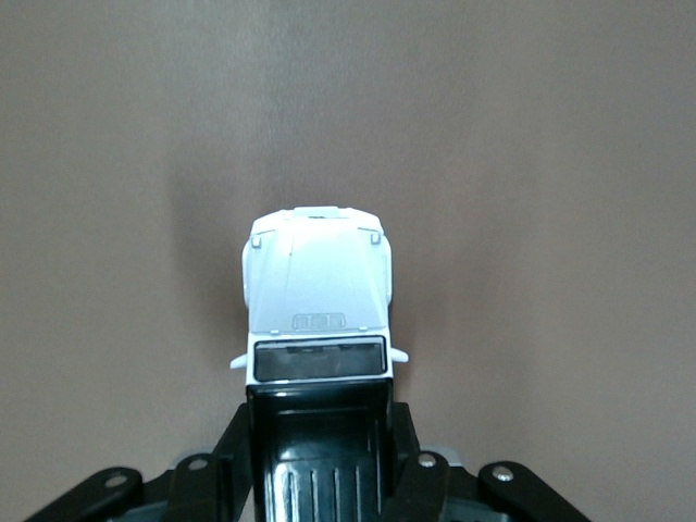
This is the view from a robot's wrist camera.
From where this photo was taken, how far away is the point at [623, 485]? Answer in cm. 18.7 cm.
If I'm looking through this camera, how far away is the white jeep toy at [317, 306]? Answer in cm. 13.9 cm.
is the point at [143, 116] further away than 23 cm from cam No.
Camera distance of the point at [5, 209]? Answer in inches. 6.2 in.
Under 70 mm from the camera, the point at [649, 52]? No.
